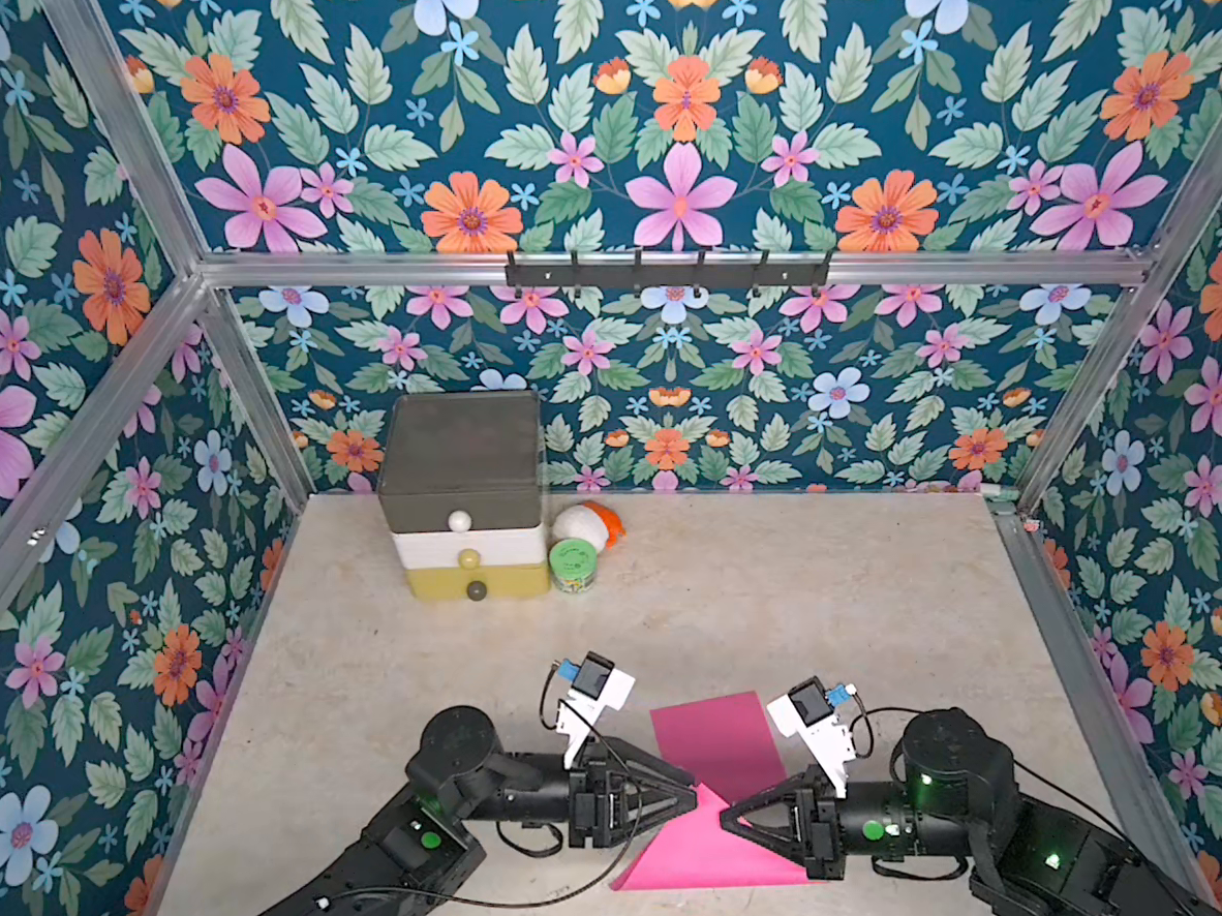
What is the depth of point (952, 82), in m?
0.80
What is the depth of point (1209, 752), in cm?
89.6
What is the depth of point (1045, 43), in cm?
77.5
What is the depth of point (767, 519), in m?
1.21
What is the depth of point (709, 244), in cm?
93.8
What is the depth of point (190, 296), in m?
0.94
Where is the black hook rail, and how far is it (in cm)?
(639, 276), 94.8 cm
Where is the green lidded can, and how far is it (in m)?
(574, 563), 1.070 m
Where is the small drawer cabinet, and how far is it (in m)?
(461, 498), 0.945 m
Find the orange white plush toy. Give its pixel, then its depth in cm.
(581, 519), 111.3 cm
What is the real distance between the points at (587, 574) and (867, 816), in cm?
58.5
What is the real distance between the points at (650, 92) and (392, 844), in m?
0.78
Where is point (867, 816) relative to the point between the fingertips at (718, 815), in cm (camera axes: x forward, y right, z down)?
-5.8, 10.9, -1.9
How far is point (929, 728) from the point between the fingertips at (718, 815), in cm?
19.6
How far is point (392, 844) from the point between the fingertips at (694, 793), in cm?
24.4
